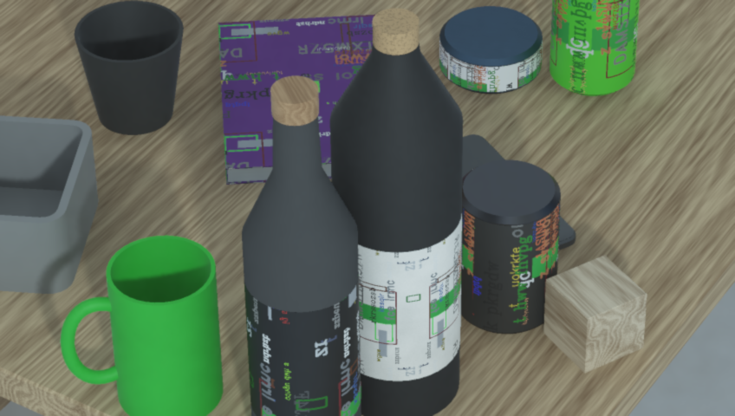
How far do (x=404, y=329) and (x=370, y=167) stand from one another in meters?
0.14

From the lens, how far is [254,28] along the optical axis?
2.18 m

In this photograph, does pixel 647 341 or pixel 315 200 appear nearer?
pixel 315 200

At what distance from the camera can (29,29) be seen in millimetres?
2211

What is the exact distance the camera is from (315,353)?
1711 millimetres

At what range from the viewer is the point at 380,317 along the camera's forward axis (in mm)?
1764

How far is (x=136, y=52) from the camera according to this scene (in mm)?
2118

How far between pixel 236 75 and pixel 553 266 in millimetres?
379

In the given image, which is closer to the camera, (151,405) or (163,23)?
(151,405)

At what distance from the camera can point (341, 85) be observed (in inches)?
83.22

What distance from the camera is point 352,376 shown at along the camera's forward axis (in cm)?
174.8

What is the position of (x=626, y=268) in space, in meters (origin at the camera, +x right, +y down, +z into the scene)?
(0.195, 0.045, 1.953)

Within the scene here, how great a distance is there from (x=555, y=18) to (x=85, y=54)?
37.9cm

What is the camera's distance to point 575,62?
210.2 cm

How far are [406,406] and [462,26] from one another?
0.44m

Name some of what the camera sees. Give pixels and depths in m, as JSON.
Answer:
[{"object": "block", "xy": [595, 314], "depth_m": 1.833}, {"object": "can", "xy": [491, 49], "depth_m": 2.118}]

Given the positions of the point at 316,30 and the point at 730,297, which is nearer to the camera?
the point at 316,30

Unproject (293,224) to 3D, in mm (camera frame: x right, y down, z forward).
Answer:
(-47, 11, 1658)
